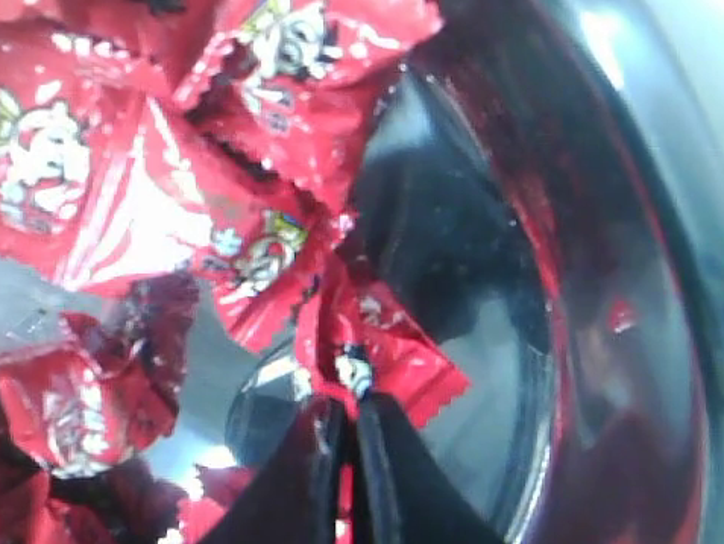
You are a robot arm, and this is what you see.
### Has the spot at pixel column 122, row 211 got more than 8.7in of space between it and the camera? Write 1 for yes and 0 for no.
0

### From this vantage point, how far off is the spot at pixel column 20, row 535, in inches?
approx. 5.2in

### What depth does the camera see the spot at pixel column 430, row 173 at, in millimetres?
approx. 122mm

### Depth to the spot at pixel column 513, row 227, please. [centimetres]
approx. 12.2cm

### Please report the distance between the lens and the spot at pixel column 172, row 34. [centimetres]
approx. 9.9cm

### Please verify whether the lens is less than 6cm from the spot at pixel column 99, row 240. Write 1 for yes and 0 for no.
0

